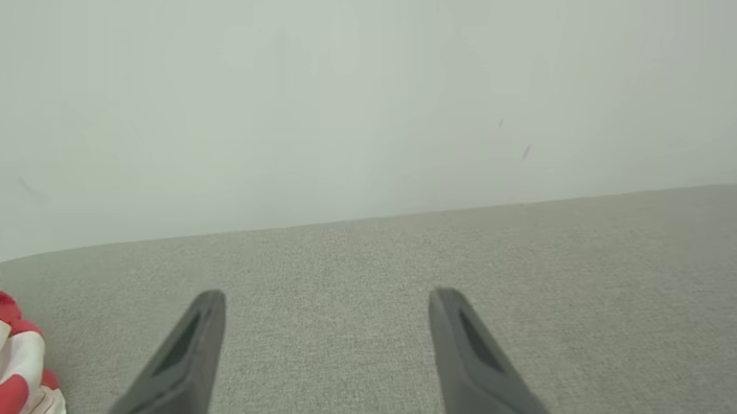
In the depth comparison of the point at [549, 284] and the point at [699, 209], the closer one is the point at [549, 284].
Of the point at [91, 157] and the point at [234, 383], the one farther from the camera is the point at [91, 157].
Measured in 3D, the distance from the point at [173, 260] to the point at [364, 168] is 27.6 centimeters.
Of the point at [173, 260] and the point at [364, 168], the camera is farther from the point at [364, 168].
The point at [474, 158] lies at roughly 61.9 centimeters from the camera.
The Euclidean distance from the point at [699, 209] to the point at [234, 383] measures 38.3 centimeters.
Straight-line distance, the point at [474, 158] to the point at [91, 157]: 44.0 centimeters.
